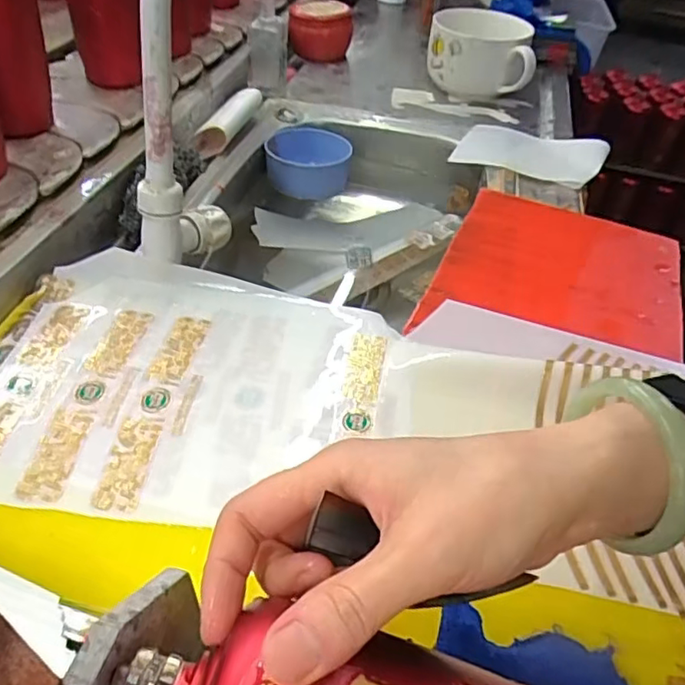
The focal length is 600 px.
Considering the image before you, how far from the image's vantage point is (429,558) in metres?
0.183

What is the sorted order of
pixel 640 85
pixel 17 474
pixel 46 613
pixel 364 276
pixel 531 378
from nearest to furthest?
pixel 46 613 → pixel 17 474 → pixel 531 378 → pixel 364 276 → pixel 640 85

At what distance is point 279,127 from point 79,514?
58.3 centimetres

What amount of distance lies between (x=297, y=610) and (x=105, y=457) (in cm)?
24.6

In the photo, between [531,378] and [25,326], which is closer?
[531,378]

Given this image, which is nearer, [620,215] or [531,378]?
[531,378]

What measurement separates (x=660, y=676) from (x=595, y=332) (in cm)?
27.4

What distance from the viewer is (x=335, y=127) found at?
80.5cm

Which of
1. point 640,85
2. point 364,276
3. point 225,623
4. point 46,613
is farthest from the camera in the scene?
point 640,85

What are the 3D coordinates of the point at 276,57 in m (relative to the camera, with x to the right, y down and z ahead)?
(-0.094, -0.404, 0.844)

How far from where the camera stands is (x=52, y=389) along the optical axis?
1.396 ft

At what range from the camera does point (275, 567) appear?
0.226 metres

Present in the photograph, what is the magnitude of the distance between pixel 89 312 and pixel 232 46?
58.6 centimetres

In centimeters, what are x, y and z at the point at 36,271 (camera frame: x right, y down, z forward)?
(-26.6, -6.2, 51.8)

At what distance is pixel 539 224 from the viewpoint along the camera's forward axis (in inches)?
24.19

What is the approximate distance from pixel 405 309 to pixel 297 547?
0.493 meters

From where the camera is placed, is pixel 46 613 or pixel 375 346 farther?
pixel 375 346

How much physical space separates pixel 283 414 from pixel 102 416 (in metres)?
0.125

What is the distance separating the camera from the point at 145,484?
14.76 inches

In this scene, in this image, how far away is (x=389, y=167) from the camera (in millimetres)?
832

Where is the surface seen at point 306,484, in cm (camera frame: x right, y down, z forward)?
(-1.3, 5.2, 21.8)

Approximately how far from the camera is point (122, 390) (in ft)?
1.406

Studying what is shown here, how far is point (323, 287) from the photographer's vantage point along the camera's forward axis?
681 millimetres
